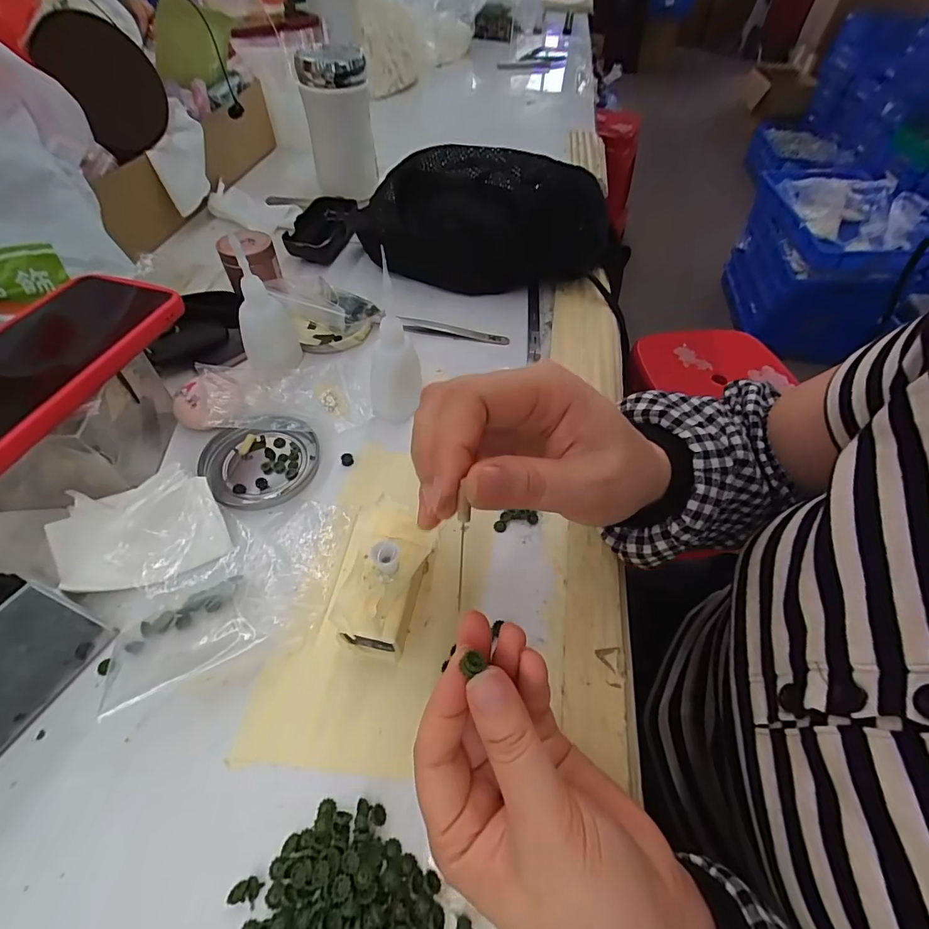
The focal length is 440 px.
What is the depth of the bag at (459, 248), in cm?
44.9
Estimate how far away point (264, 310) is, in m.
0.316
